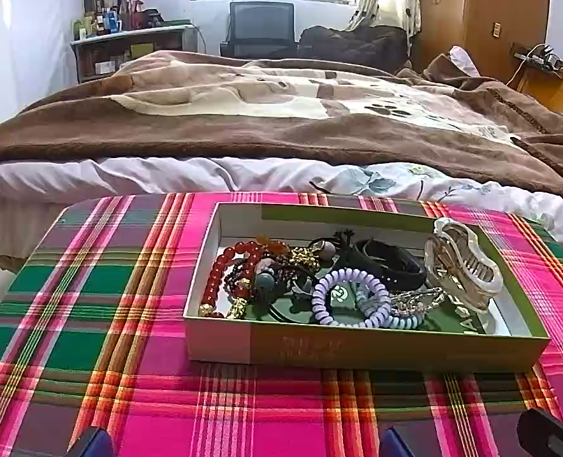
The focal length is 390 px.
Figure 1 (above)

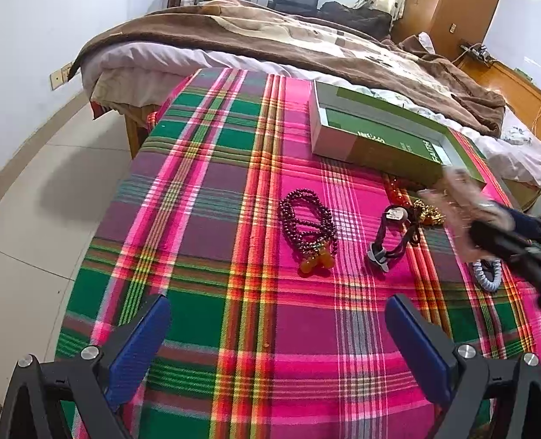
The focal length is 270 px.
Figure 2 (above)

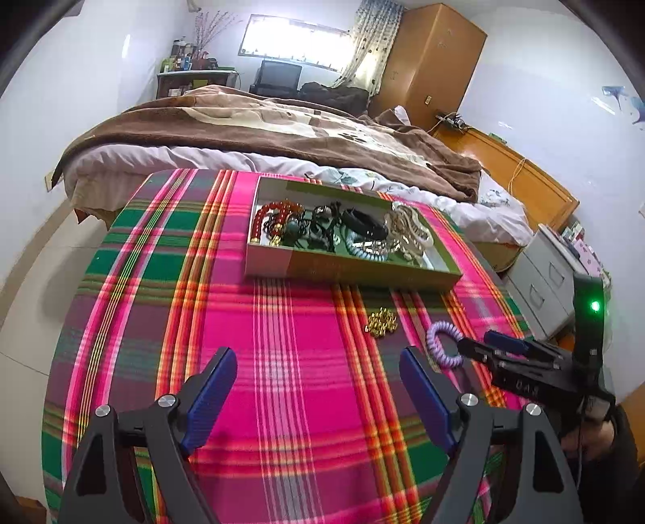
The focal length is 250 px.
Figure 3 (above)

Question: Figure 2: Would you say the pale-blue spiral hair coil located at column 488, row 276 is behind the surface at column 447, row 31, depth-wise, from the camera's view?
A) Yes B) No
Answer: B

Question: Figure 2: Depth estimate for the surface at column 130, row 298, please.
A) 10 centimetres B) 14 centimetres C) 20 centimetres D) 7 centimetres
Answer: B

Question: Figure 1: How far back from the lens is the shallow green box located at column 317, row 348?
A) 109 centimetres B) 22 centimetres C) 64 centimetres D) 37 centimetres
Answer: B

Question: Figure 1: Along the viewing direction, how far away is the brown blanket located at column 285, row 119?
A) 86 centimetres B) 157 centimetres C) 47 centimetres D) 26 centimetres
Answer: A

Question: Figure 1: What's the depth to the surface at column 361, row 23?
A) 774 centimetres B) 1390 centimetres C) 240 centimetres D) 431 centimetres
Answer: C

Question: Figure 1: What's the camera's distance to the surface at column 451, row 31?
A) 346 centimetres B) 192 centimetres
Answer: B

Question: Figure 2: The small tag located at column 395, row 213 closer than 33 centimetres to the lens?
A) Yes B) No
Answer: A

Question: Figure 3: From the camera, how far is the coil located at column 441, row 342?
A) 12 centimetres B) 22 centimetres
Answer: B

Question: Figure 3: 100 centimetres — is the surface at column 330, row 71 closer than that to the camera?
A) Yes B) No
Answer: B

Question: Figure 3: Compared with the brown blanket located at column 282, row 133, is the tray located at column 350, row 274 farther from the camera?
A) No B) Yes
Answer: A

